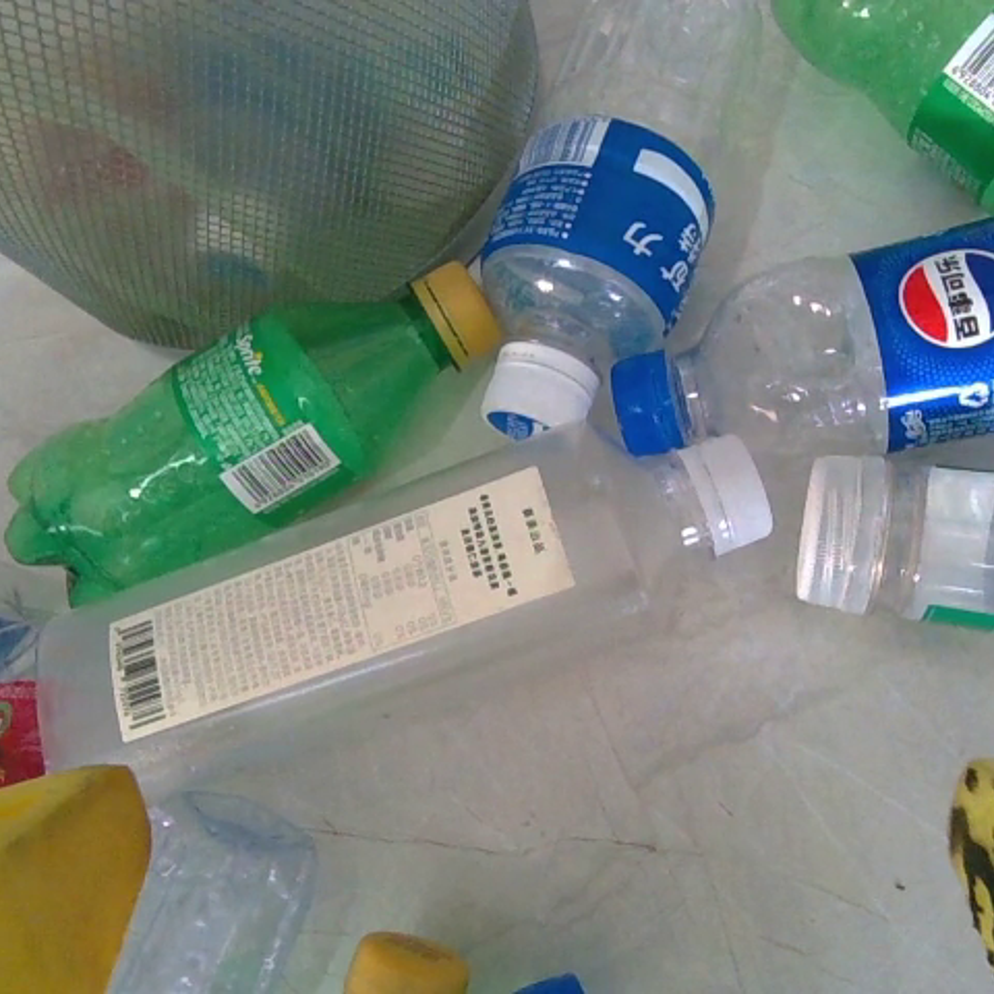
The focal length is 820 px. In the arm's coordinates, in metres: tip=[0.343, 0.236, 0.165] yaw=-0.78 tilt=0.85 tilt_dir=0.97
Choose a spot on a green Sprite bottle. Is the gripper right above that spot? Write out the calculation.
Green Sprite bottle: at (232, 435)
Spot straight below the gripper: (650, 810)
Offset right in the picture ≈ -0.108 m
Offset up in the picture ≈ 0.102 m
Picture right, in the arm's axes = (cos(yaw), sin(yaw)) = (cos(-0.78), sin(-0.78)) = (0.711, -0.703)
Picture up, in the arm's axes = (-sin(yaw), cos(yaw)) = (0.703, 0.711)
Move = offset right × picture right + offset up × picture up = -0.108 × (0.711, -0.703) + 0.102 × (0.703, 0.711) = (-0.005, 0.148) m
Target = tip + move = (0.343, 0.236) + (-0.005, 0.148) = (0.338, 0.384) m
Distance to move = √((-0.005)² + 0.148²) = 0.148 m
Lined up (within 0.02 m)? 0.148 ≥ 0.02, so no
